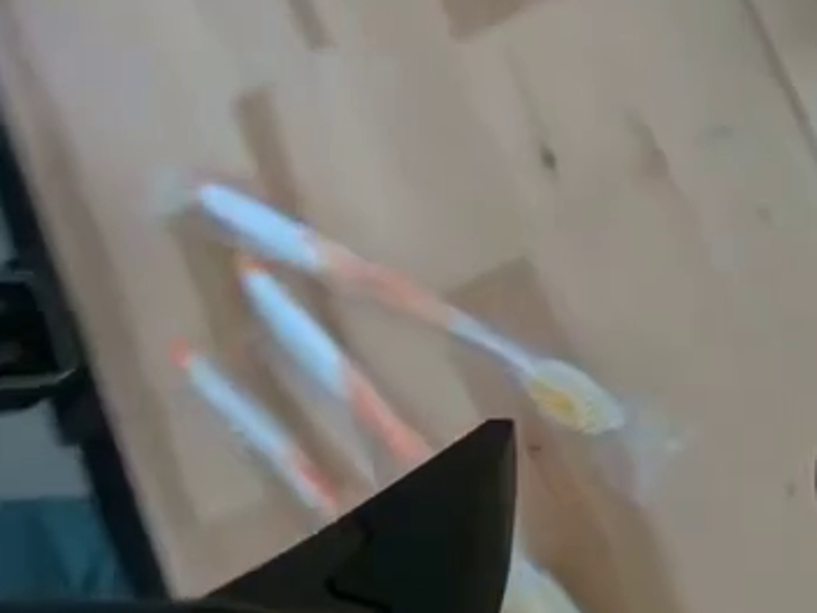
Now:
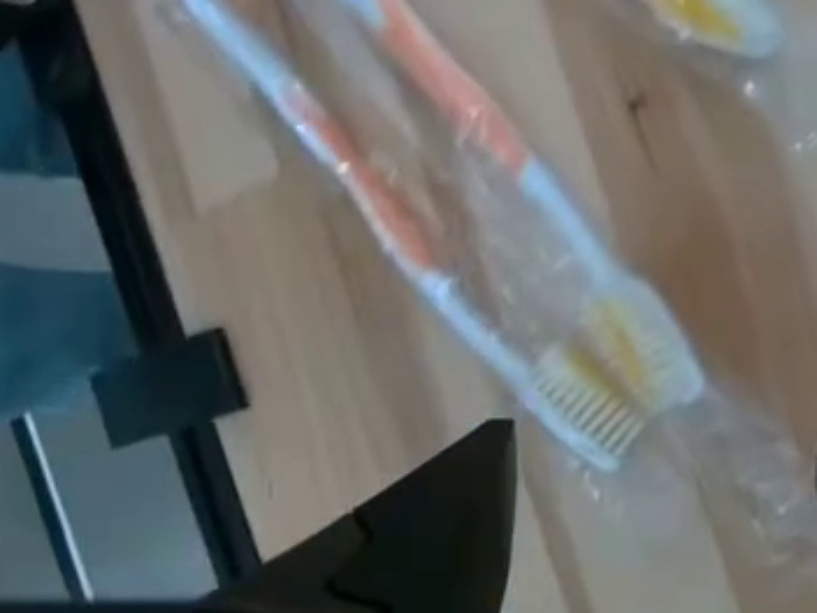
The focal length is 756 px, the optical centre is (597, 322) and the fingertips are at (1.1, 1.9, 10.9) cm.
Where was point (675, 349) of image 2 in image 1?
out of view
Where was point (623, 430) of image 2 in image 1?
out of view
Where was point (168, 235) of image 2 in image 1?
[170, 533]
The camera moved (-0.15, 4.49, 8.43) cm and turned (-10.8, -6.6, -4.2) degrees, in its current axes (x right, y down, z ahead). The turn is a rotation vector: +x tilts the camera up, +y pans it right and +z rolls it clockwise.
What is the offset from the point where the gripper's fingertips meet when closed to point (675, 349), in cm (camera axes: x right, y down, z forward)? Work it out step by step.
Same point in image 1: out of view, so can't triangulate
Estimated depth ≈ 17.1 cm
Right of the camera = (x - centre x) · depth / focal length = (675 - 597) · 17.1 / 756 = 1.8 cm
Down from the camera = (y - centre y) · depth / focal length = (349 - 322) · 17.1 / 756 = 0.6 cm
Offset = (right, down, depth) - fingertips = (1.8, 0.6, 17.1) - (1.1, 1.9, 10.9) = (0.7, -1.3, 6.2) cm
Between the fingers? no
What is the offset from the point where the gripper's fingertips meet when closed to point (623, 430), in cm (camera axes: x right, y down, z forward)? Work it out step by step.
Same point in image 1: out of view, so can't triangulate
Estimated depth ≈ 17.9 cm
Right of the camera = (x - centre x) · depth / focal length = (623 - 597) · 17.9 / 756 = 0.6 cm
Down from the camera = (y - centre y) · depth / focal length = (430 - 322) · 17.9 / 756 = 2.6 cm
Offset = (right, down, depth) - fingertips = (0.6, 2.6, 17.9) - (1.1, 1.9, 10.9) = (-0.5, 0.7, 7.0) cm
Between the fingers? no
